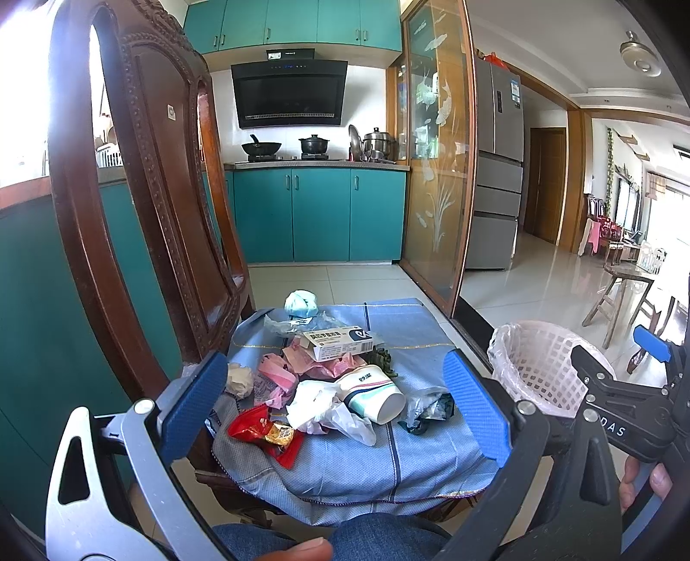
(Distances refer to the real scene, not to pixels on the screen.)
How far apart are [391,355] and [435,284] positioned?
1.186 metres

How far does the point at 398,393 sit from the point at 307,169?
169.2 centimetres

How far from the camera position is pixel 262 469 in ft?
0.753

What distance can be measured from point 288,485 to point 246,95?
2.316 meters

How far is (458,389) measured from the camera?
0.312ft

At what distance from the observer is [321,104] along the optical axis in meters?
1.840

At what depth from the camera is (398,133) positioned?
197.8 centimetres

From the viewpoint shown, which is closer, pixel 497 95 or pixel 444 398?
pixel 444 398

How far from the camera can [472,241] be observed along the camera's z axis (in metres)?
1.893

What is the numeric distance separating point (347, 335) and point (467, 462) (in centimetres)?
25.6

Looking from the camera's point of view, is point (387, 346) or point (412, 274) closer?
point (387, 346)

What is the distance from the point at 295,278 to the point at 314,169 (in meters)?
0.760

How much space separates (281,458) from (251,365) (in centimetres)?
19.2

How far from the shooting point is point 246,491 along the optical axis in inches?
8.28

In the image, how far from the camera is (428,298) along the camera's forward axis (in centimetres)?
154.9

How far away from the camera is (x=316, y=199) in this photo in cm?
179.9

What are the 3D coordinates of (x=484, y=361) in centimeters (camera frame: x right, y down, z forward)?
(65.8, 36.7, 98.3)

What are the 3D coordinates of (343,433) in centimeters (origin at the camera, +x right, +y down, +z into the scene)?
(1.0, 17.9, 26.8)

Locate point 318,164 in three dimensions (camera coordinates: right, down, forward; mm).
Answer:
(-109, -776, 1703)

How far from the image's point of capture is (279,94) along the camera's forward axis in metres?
1.717

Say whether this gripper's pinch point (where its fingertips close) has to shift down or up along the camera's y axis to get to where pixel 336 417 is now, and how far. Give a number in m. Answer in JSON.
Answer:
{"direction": "down", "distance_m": 0.122}

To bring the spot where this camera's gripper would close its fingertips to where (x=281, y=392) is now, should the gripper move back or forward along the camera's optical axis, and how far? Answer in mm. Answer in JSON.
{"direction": "forward", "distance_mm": 189}

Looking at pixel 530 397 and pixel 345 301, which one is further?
pixel 345 301

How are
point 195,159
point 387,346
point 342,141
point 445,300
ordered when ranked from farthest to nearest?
point 342,141 > point 445,300 > point 387,346 > point 195,159

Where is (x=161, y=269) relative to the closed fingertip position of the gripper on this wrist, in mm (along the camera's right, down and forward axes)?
(-189, -44, 116)

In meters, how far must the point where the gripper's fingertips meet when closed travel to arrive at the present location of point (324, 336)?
0.243

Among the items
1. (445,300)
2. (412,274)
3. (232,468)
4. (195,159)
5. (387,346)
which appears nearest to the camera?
(232,468)
